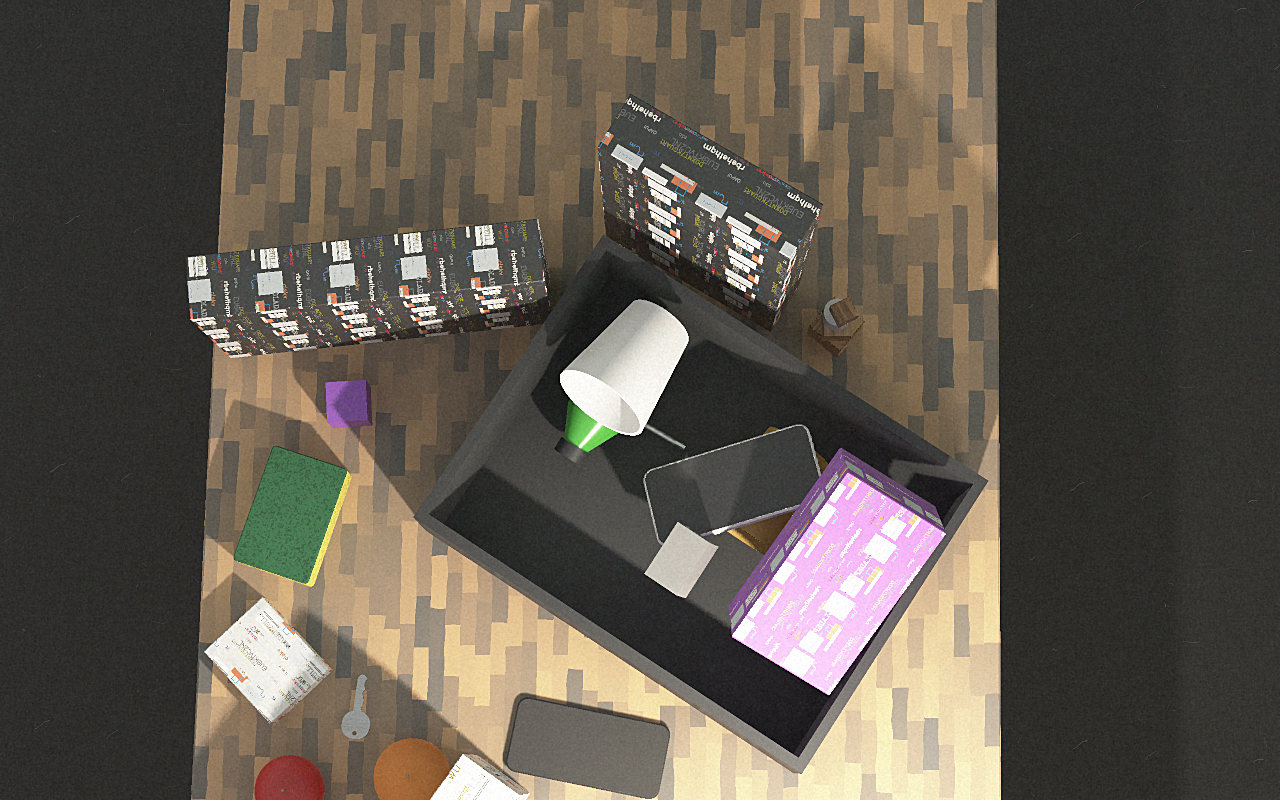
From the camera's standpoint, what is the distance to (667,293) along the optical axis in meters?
2.047

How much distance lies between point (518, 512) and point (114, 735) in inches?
41.99

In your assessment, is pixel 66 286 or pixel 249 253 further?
pixel 66 286

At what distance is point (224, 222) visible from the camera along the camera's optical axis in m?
2.159

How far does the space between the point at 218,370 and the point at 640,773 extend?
1.767 feet

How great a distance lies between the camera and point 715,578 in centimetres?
210.1

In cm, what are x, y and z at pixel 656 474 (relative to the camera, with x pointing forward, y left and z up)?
(204.5, -1.5, -6.6)

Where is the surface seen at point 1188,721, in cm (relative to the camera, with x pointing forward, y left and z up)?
(294.9, -70.3, -41.2)

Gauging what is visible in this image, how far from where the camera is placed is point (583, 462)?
6.805 ft

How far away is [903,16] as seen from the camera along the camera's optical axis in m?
2.186

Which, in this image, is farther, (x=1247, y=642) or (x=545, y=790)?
(x=1247, y=642)

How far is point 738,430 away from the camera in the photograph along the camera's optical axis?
6.962 ft

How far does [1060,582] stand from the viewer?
2.978 m

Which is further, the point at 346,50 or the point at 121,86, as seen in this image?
the point at 121,86

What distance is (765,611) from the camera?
6.328 ft

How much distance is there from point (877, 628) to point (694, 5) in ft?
2.030

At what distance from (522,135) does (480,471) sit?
1.055 ft
